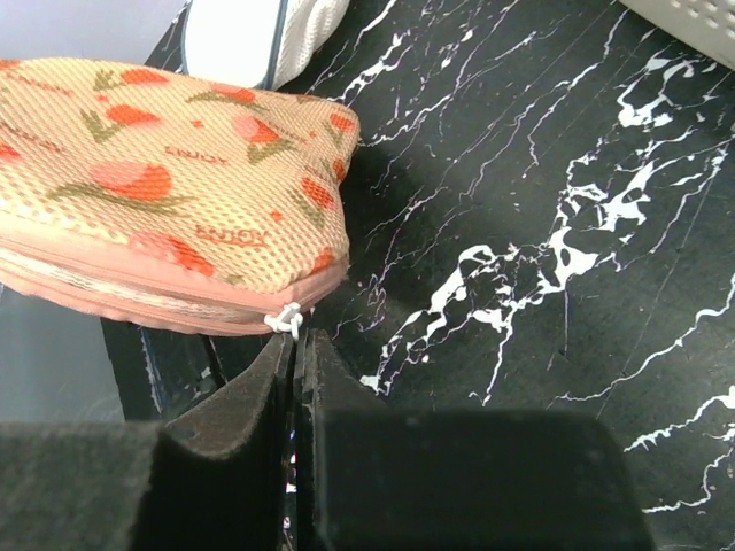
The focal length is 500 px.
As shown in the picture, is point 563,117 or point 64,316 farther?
point 64,316

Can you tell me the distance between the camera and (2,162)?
13.9cm

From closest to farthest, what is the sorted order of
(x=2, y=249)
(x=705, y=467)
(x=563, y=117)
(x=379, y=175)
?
(x=2, y=249) → (x=705, y=467) → (x=563, y=117) → (x=379, y=175)

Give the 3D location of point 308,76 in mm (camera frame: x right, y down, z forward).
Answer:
(-53, -175, 435)

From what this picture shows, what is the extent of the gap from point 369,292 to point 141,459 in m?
0.301

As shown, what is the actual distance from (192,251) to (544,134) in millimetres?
226

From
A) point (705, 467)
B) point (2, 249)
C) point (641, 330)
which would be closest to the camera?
point (2, 249)

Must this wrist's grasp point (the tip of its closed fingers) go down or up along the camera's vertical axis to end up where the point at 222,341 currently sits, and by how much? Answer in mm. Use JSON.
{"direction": "down", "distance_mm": 35}

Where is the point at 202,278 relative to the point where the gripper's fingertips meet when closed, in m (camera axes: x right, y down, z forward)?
(-0.027, -0.018, -0.007)

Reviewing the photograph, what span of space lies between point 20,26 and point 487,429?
0.794 metres

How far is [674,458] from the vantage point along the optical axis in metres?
0.218

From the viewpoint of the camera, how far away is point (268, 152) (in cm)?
19.4

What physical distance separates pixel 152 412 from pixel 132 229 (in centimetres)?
33.9

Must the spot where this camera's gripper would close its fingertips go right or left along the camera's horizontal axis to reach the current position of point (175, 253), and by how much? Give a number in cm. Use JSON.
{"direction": "left", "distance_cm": 3.5}

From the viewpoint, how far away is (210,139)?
7.42 inches

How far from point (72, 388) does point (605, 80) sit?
0.563 meters

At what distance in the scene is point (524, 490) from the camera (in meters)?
0.032

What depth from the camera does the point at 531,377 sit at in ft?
0.849

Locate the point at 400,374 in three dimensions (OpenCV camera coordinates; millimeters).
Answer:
(19, 59, 301)

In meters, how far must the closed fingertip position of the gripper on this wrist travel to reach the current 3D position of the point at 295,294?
0.013

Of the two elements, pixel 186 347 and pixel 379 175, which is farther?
pixel 186 347

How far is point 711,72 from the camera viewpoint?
0.834ft

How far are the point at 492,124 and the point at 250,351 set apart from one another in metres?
0.234

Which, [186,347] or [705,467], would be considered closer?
[705,467]

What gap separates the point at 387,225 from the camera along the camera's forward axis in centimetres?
33.8

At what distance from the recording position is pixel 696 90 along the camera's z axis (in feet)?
0.839

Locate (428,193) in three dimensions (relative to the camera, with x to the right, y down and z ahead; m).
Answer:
(0.039, -0.053, 0.327)
